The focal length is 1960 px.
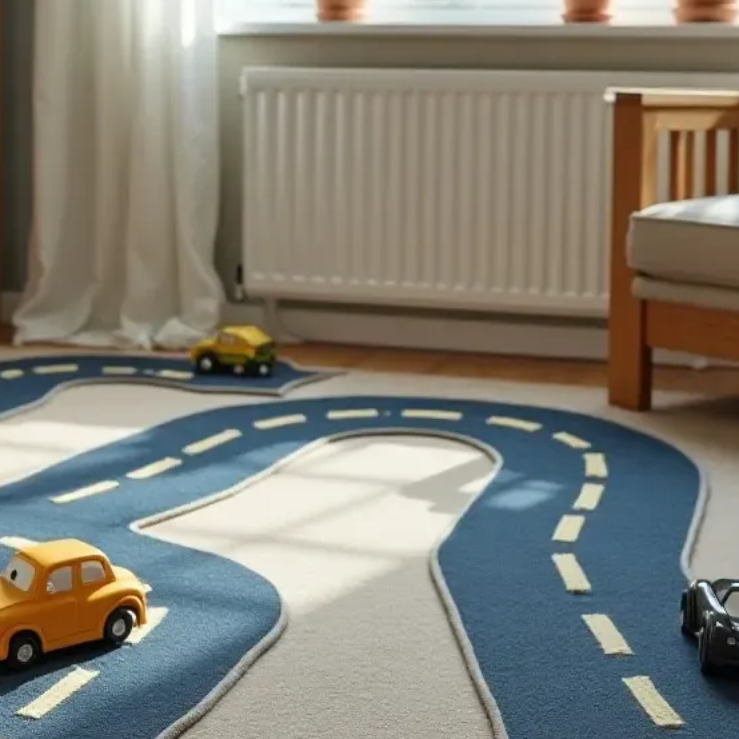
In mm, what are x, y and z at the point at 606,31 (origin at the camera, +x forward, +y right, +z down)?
(4209, 501, -717)

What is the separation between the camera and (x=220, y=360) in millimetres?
4000

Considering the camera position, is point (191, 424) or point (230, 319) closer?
point (191, 424)

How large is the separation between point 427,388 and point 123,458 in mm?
924

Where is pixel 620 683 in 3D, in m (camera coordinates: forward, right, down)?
(2.04, 0.26, 0.33)

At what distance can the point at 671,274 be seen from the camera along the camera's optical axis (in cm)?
357

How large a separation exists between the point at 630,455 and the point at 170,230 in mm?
1583

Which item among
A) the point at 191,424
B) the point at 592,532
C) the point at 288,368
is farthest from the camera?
the point at 288,368

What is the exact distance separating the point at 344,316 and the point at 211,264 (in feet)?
1.10

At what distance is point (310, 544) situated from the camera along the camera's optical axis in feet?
8.68

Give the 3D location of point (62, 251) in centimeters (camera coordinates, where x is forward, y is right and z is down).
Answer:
(453, -71, -27)

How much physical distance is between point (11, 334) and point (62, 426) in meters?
1.19

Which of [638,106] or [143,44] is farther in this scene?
[143,44]

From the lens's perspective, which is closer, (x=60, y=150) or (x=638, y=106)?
(x=638, y=106)

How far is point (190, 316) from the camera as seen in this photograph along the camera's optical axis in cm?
447

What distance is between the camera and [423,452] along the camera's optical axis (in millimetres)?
3285

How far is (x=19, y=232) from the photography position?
4731 millimetres

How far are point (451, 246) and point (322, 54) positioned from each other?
53 centimetres

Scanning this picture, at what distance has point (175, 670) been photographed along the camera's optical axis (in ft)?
6.73

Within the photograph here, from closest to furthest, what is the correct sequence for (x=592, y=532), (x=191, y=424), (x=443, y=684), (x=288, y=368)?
(x=443, y=684) < (x=592, y=532) < (x=191, y=424) < (x=288, y=368)

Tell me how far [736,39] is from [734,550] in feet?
5.89

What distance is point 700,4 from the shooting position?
13.6 feet

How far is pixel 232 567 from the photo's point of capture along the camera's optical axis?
249cm
